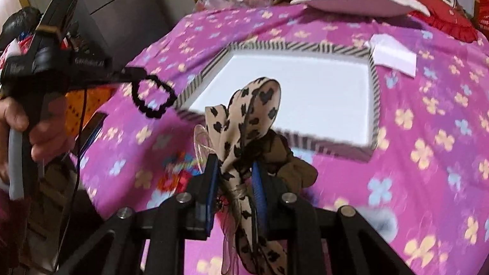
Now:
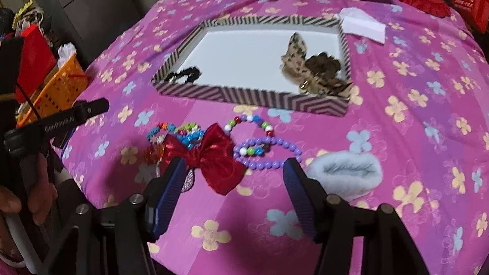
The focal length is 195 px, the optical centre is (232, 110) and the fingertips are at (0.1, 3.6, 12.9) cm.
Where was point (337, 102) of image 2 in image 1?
[363, 149]
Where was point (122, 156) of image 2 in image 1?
[137, 179]
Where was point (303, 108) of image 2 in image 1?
[327, 152]
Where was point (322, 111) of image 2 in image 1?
[345, 156]
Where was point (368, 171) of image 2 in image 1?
[384, 225]
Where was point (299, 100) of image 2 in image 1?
[323, 145]
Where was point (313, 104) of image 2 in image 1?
[337, 150]
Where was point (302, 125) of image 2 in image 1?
[324, 169]
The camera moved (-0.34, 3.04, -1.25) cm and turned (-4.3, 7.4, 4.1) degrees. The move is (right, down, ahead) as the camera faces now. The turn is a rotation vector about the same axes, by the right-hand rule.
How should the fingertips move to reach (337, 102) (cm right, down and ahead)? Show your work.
In image 1: (363, 149)
Lens distortion: too large to triangulate
Depth by eye: about 21.7 cm
Right of the camera: about 13.0 cm
Down from the camera: about -0.9 cm
From the fingertips = (right, down, depth) - fingertips = (13.0, -0.9, 21.7) - (0.1, 3.6, 12.9) = (12.9, -4.5, 8.8) cm
Would closing now pinch that exact spot? no
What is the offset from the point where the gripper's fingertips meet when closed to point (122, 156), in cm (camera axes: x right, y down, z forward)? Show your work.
In image 1: (137, 179)
Lens distortion: too large to triangulate
Depth by eye: about 28.9 cm
Right of the camera: about -18.9 cm
Down from the camera: about 7.9 cm
From the fingertips = (right, down, depth) - fingertips = (-18.9, 7.9, 28.9) - (0.1, 3.6, 12.9) = (-19.0, 4.3, 16.0) cm
Would closing now pinch that exact spot? no
